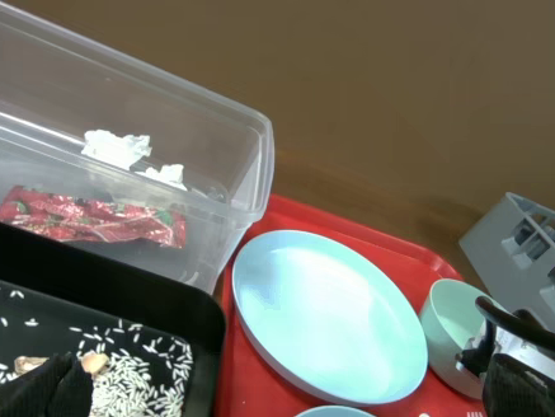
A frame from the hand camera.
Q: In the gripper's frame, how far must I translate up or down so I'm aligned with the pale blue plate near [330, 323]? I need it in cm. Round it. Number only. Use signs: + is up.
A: -16
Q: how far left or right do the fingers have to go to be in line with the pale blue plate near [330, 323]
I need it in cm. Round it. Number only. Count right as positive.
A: 4
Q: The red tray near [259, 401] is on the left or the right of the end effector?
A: left
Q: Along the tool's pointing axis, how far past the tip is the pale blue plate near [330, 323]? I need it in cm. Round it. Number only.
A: 22
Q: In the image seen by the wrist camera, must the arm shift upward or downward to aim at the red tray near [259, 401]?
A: down
